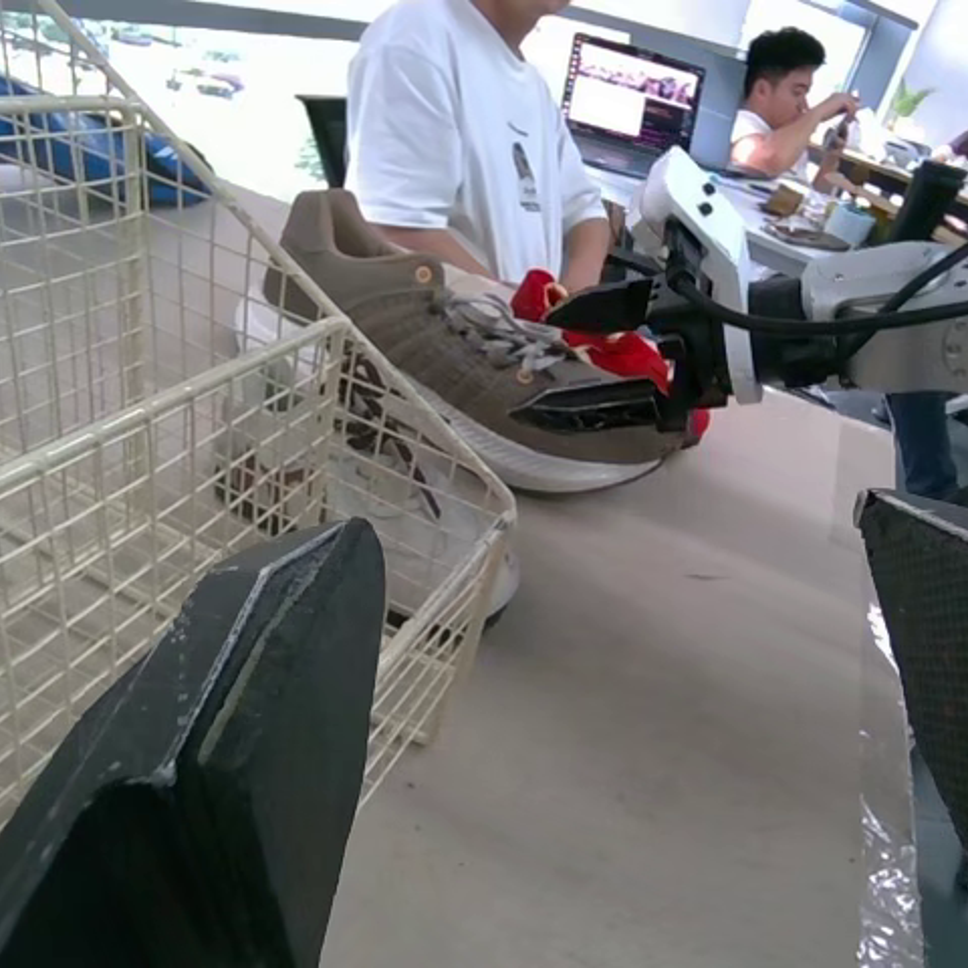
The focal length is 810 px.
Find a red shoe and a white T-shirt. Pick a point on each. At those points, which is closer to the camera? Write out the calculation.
Red shoe: at (624, 353), depth ≈ 49.5 cm
White T-shirt: at (462, 146), depth ≈ 100.0 cm
Depths: 49.5 < 100.0
Closer to the camera: red shoe
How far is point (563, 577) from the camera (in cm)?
38.9
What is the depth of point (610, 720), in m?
0.322
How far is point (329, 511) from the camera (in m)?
0.338
